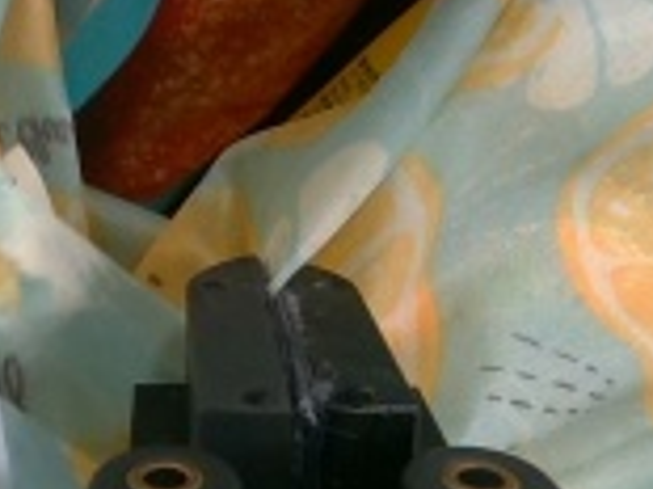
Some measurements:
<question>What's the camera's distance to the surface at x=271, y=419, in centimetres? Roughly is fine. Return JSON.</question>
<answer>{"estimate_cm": 8}</answer>
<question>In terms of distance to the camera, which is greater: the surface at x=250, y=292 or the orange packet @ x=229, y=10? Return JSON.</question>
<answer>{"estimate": "orange packet @ x=229, y=10"}</answer>
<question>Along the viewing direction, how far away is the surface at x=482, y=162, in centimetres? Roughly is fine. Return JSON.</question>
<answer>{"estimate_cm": 12}</answer>
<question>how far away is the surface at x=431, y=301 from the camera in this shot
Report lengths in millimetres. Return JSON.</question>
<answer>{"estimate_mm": 119}</answer>
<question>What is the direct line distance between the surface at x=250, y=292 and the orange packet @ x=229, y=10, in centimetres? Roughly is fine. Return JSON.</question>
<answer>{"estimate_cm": 5}</answer>
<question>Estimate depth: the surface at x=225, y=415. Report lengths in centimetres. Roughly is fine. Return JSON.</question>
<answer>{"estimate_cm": 8}</answer>
